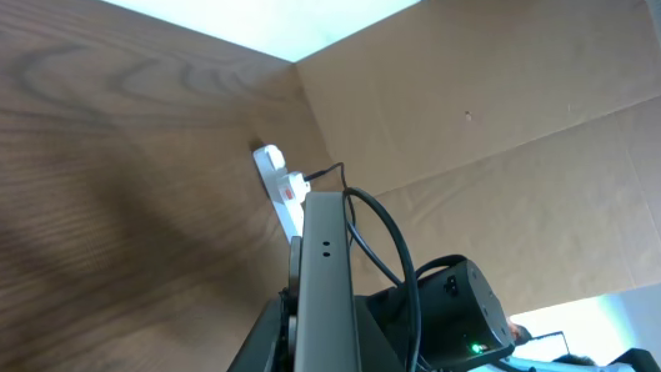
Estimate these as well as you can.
| farther of the cardboard wall near column 490, row 100 and the spot at pixel column 474, row 355 | The cardboard wall near column 490, row 100. |
| nearer item, the spot at pixel column 344, row 343 vs the spot at pixel column 609, row 211 | The spot at pixel column 344, row 343. |
| the spot at pixel column 124, row 129 to the cardboard wall near column 490, row 100 straight line | 812 mm. |
